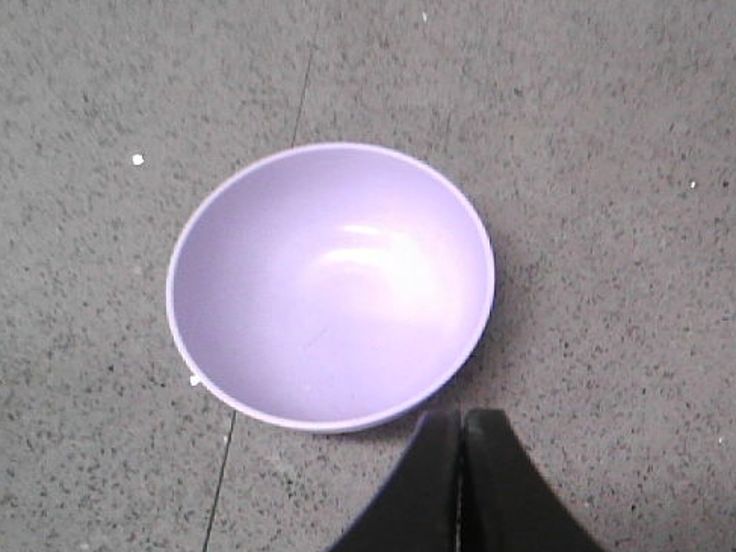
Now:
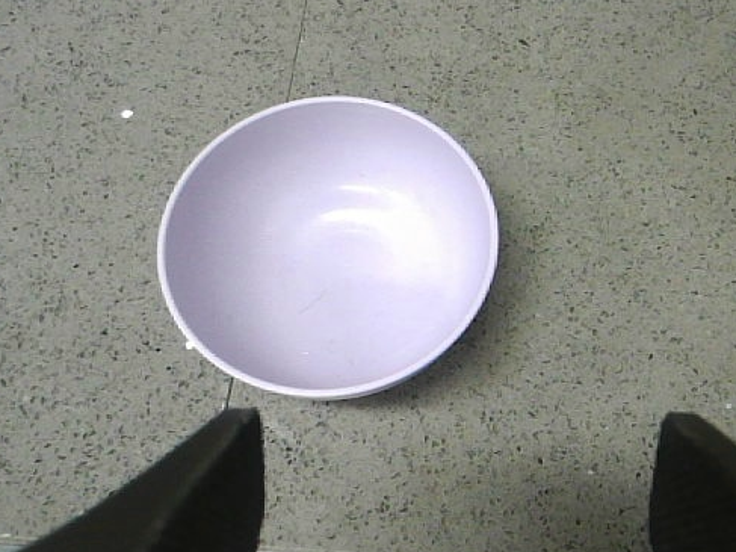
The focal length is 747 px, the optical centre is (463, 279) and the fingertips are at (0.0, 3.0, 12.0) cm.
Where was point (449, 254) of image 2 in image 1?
[447, 292]
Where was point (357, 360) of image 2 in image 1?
[357, 394]
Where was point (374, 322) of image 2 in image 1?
[373, 358]
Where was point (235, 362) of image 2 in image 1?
[238, 396]
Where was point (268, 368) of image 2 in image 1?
[270, 402]
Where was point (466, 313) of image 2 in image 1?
[463, 349]
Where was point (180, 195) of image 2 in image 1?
[188, 237]
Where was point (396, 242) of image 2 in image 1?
[396, 281]
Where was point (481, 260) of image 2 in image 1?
[478, 298]
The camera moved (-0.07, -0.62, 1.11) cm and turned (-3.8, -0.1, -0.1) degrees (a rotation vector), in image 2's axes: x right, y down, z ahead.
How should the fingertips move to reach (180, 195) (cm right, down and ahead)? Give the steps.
Same point in image 1: (188, 237)
Lens distortion: small, but the shift is too small to rely on once the turn is undone
Depth ≈ 30.7 cm
Right of the camera = (x - centre x) × depth / focal length = (180 - 463) × 30.7 / 747 = -11.6 cm
Down from the camera = (y - centre y) × depth / focal length = (195 - 279) × 30.7 / 747 = -3.5 cm
Offset = (right, down, depth) - fingertips = (-11.6, -3.5, 30.7) - (0.0, 3.0, 12.0) = (-11.6, -6.5, 18.7) cm
Between the fingers? no
